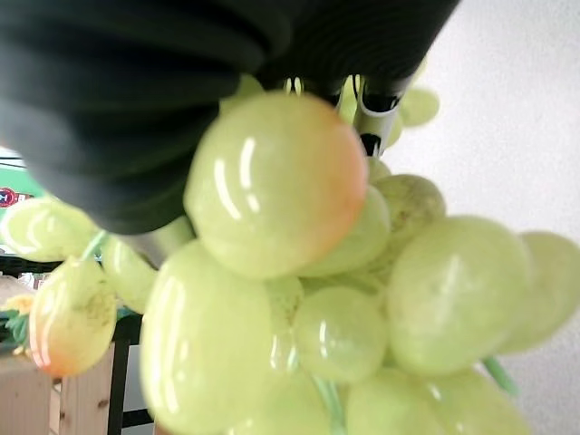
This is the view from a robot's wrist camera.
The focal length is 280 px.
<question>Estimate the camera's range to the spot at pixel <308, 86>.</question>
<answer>11.4 centimeters.</answer>
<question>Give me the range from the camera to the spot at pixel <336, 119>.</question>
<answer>6.7 centimeters.</answer>
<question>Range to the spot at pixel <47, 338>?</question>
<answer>9.4 centimeters.</answer>
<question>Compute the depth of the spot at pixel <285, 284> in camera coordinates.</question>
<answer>7.6 centimeters.</answer>
